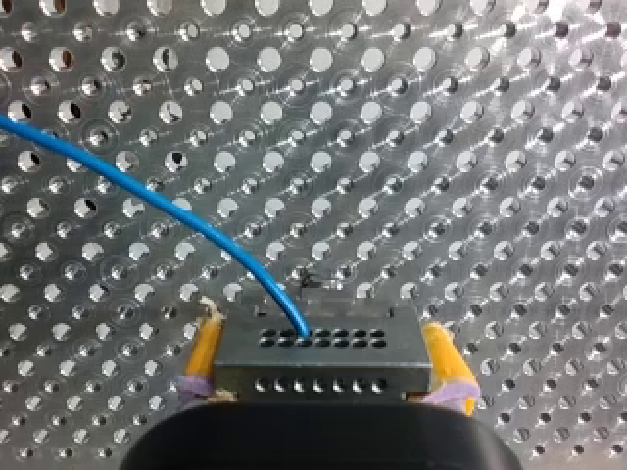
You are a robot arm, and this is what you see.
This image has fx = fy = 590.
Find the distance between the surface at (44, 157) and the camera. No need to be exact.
25 cm, roughly.
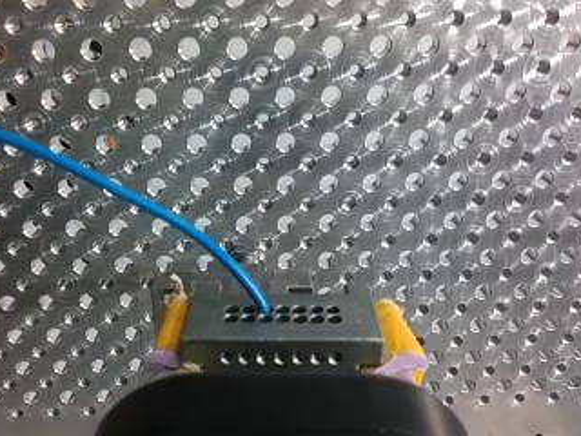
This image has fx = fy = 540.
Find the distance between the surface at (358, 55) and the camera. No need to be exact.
24 cm, roughly.
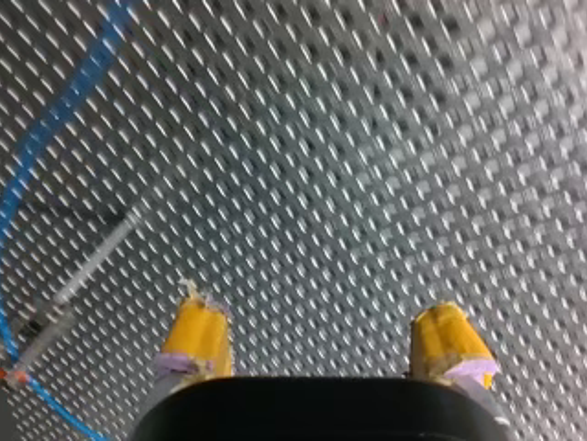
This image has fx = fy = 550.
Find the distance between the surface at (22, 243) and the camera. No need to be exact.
48 cm, roughly.
